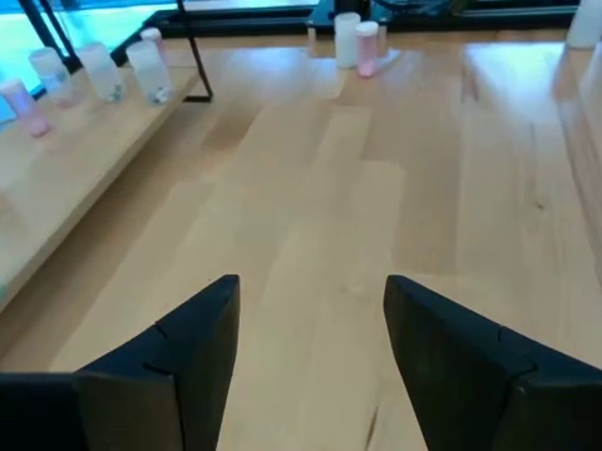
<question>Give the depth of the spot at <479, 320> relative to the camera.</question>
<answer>0.080 m.</answer>
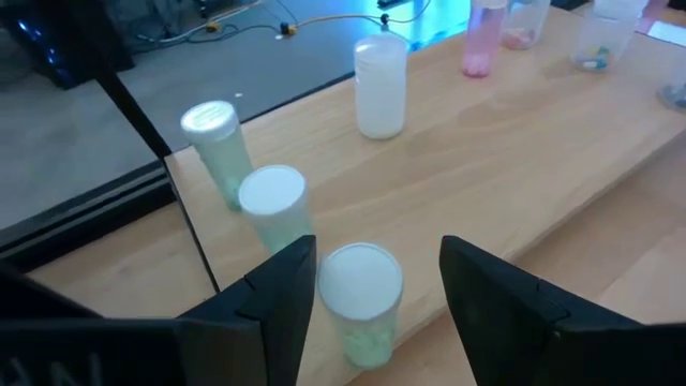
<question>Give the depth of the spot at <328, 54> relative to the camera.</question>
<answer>2.226 m.</answer>
